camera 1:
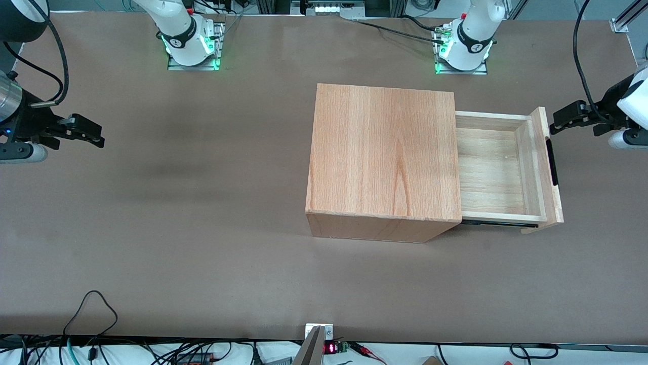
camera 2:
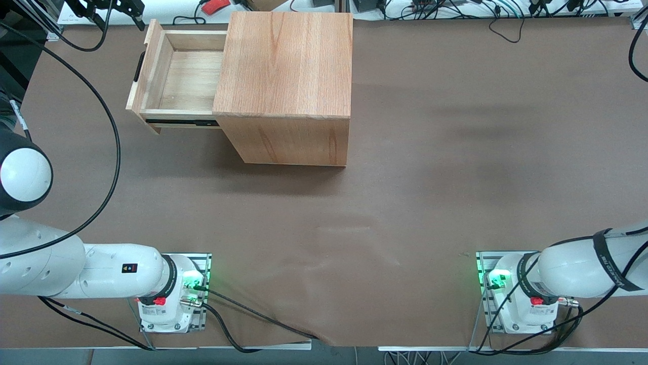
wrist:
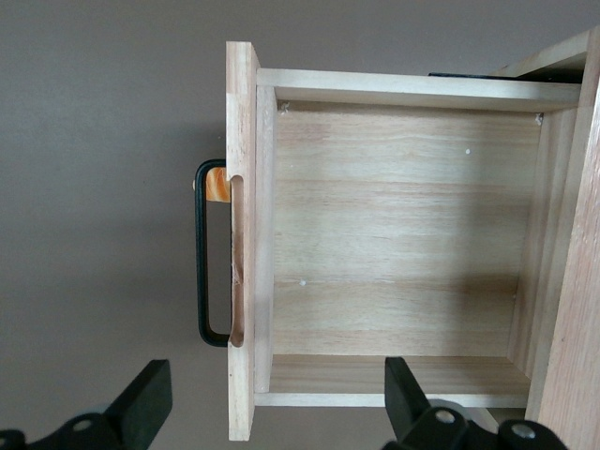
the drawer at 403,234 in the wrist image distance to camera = 37 centimeters.
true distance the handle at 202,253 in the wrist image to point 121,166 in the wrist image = 33 centimeters.
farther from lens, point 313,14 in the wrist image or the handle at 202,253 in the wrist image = Point 313,14 in the wrist image.
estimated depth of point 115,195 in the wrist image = 56 centimeters.
